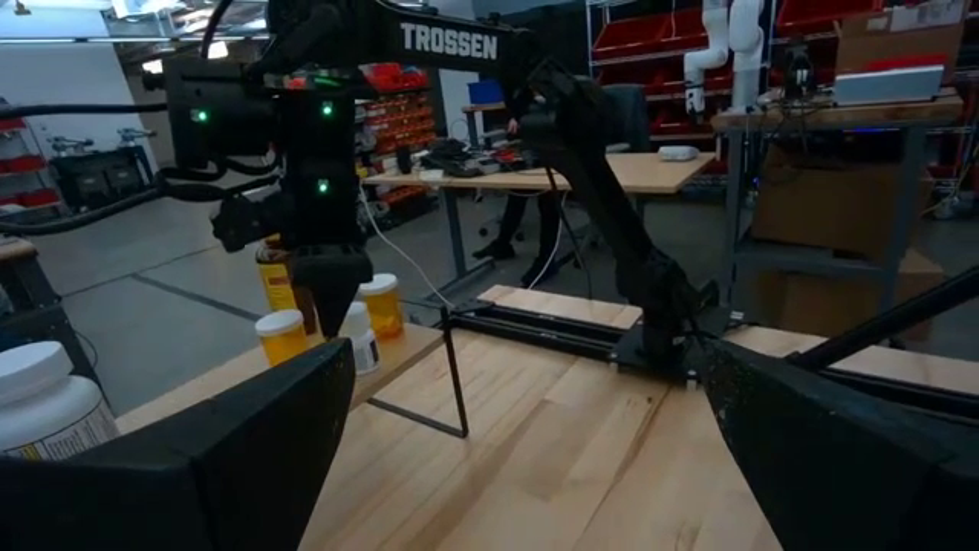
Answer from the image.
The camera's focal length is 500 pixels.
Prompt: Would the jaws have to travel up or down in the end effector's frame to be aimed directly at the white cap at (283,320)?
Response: Move down.

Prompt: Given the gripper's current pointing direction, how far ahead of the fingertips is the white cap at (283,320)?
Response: 34.4 cm.

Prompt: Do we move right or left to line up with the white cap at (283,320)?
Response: Pretty sure it's left.

